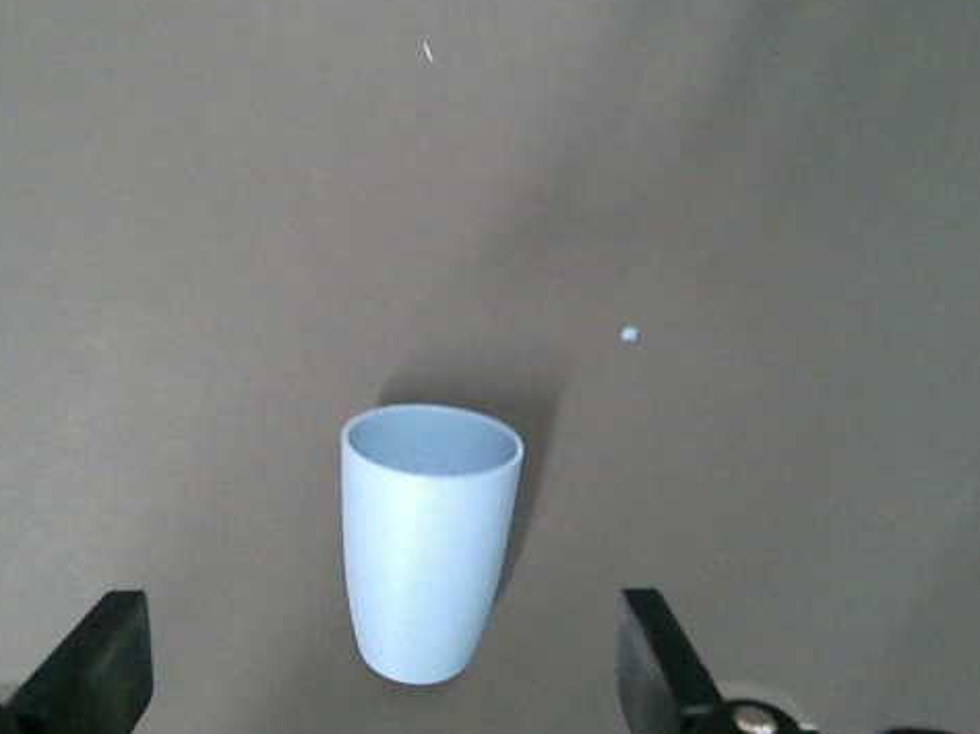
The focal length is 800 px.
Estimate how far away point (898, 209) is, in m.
0.375
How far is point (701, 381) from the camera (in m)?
0.381
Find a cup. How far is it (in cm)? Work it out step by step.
Position in the image: (412, 617)
Edges: (433, 406), (433, 683)
Apparent size = 683 - 406 = 277 px
Actual size ≈ 11.8 cm
Distance from the camera = focal length * actual size / apparent size = 800 * 11.8 / 277 = 34.1 cm
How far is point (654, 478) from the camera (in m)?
0.387
